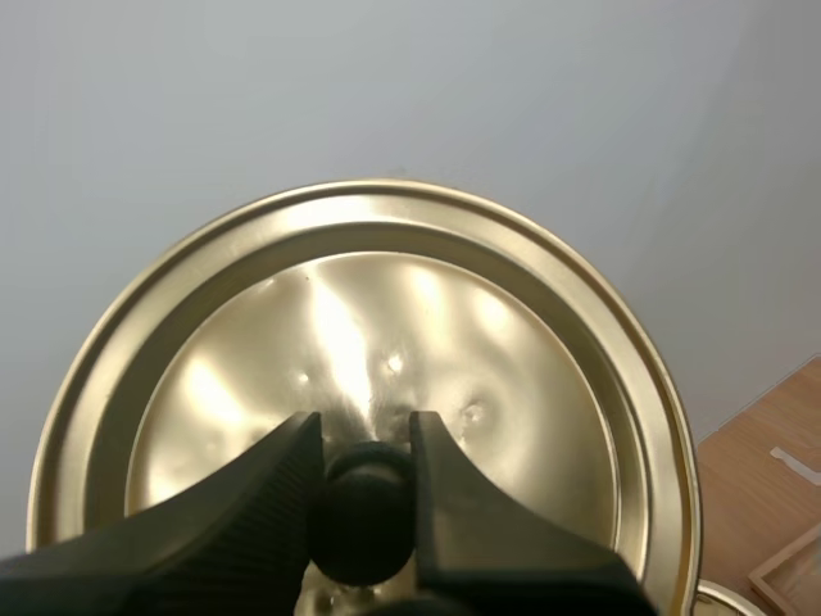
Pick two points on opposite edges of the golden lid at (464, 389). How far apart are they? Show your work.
Physical size ≈ 16.0 cm
Opposite edges: (81, 350), (681, 412)
Apparent size = sqrt((681 - 81)^2 + (412 - 350)^2) = 603 px
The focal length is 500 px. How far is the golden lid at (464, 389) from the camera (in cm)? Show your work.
Distance from the camera = focal length * physical size / apparent size = 500 * 16.0 / 603 = 13.3 cm
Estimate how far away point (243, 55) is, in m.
0.31
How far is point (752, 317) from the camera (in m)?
0.55
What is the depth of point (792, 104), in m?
0.46
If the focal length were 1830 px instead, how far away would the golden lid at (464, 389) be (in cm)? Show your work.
Distance from the camera = focal length * physical size / apparent size = 1830 * 16.0 / 603 = 48.6 cm
